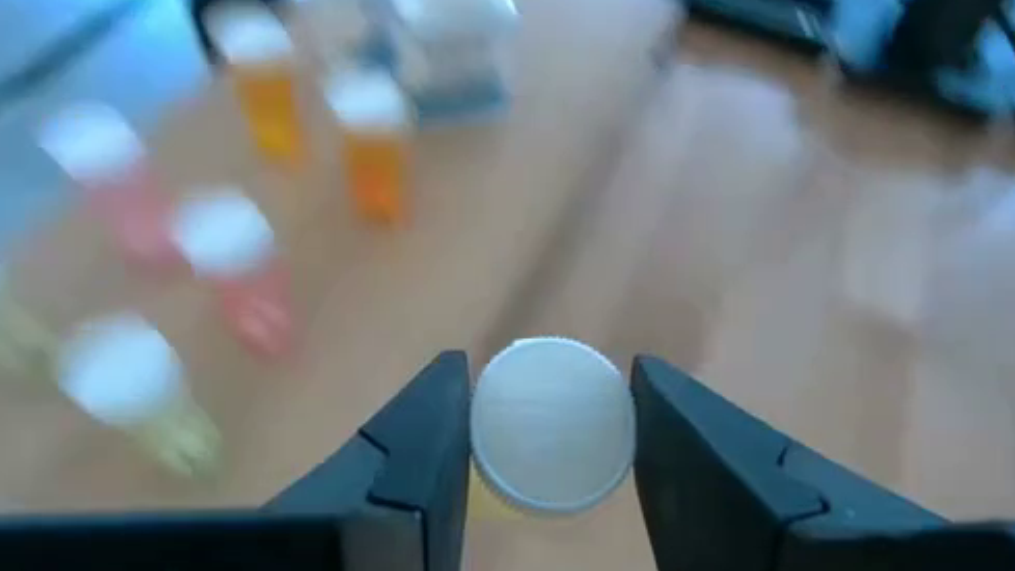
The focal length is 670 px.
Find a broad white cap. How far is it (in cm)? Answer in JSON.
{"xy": [119, 366], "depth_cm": 18.0}
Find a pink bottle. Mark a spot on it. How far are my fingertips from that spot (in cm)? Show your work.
Where the fingertips would meet: at (557, 395), depth ~ 11.0 cm
Pink bottle: at (221, 229), depth ~ 21.0 cm
Ahead = object depth - fingertip depth = 21.0 - 11.0 = 10.0 cm
Right of the fingertips ~ -9.6 cm
Down from the fingertips ~ -3.4 cm
Distance = sqrt(ahead**2 + right**2 + down**2) = sqrt(10.0**2 + (-9.6)**2 + (-3.4)**2) = 14.3 cm
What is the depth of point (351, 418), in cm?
24.1
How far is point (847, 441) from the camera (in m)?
0.297
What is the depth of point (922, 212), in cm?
38.0
